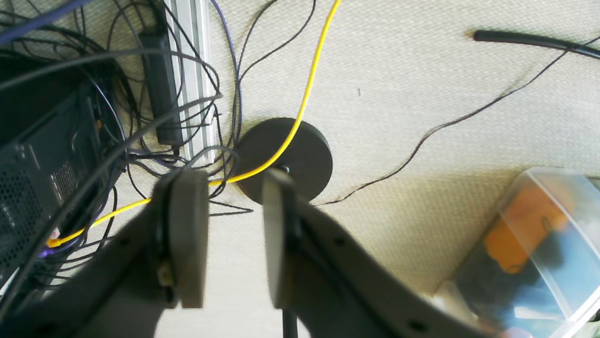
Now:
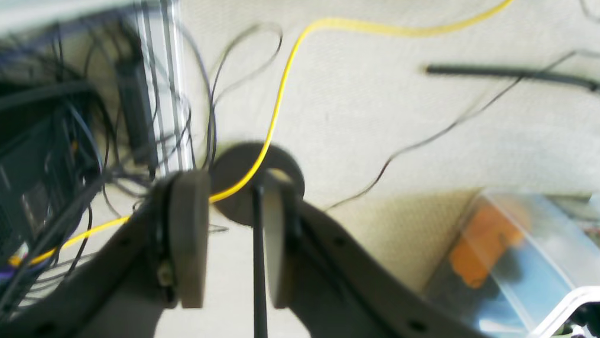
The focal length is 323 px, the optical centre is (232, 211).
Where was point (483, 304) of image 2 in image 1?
[519, 291]
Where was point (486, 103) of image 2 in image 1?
[535, 74]
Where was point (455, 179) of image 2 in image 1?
[495, 158]
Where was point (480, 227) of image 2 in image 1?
[521, 209]
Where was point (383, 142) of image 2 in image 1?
[419, 118]
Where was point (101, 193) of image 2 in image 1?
[126, 173]
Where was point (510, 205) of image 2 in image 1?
[555, 185]
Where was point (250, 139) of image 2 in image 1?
[278, 116]
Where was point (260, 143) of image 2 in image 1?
[289, 119]
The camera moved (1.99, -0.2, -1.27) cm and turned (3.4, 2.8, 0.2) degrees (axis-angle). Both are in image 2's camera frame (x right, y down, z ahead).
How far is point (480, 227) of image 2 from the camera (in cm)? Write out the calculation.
Same point in image 1: (521, 209)
Lens distortion: small
Without the rotation = (521, 209) rotated by (-3.4, -2.8, -0.2) degrees = (494, 227)
Shift in x = 494 - 480 = 14 px
Pixels from centre = 494 - 232 = 262 px
Depth = (focal length * move right - pixels from centre * move ahead) / shift = (323 * 1.99 - 262 * (-1.27)) / 14 = (642.77 - (-332.74)) / 14 = 975.51 / 14 = 69.7 cm
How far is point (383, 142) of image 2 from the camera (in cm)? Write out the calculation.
Same point in image 1: (419, 118)
Lens distortion: small
Without the rotation = (419, 118) rotated by (-3.4, -2.8, -0.2) degrees = (396, 140)
Shift in x = 396 - 383 = 13 px
Pixels from centre = 396 - 232 = 164 px
Depth = (focal length * move right - pixels from centre * move ahead) / shift = (323 * 1.99 - 164 * (-1.27)) / 13 = (642.77 - (-208.28)) / 13 = 851.05 / 13 = 65.5 cm
